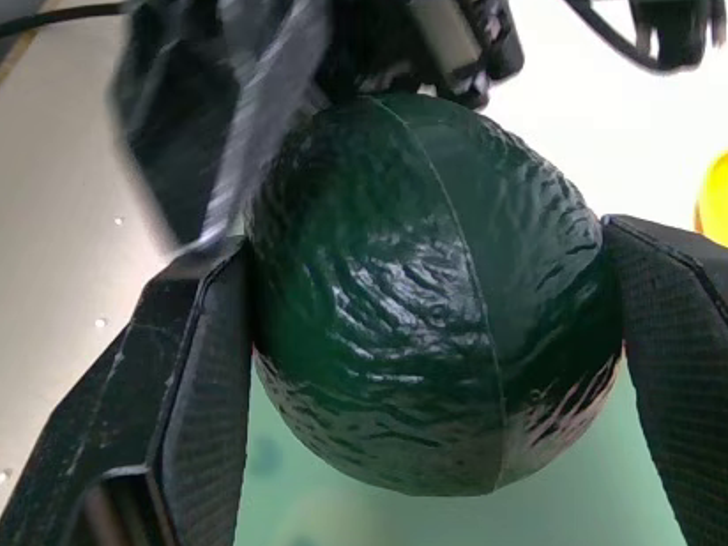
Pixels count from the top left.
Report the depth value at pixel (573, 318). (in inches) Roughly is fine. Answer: Around 3 inches
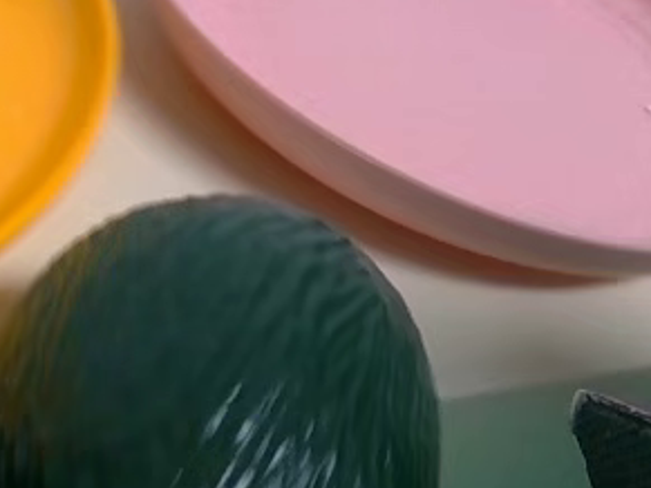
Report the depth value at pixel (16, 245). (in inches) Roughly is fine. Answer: Around 6 inches
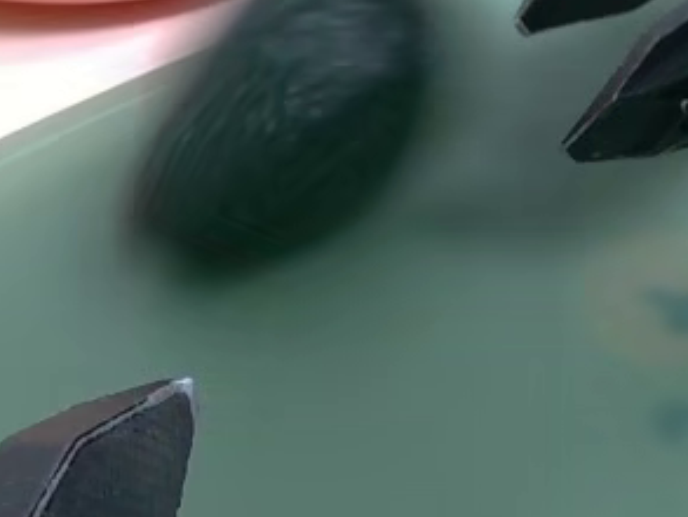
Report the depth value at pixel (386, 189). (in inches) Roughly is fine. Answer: Around 9 inches
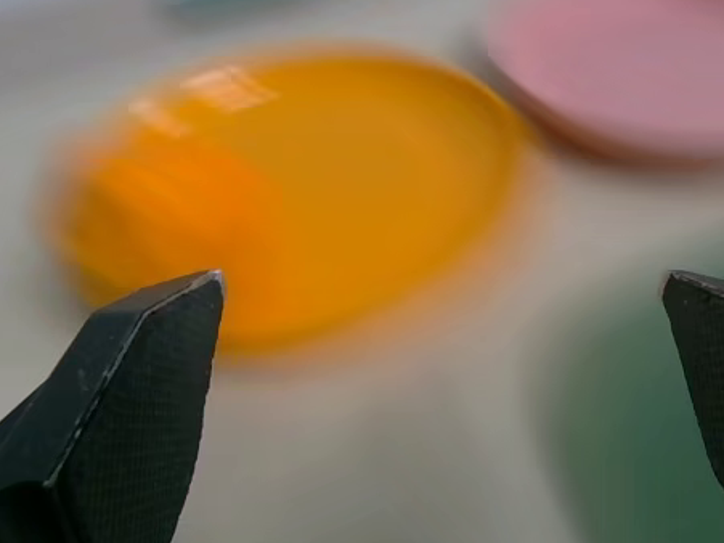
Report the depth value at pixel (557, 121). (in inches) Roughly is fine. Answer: Around 11 inches
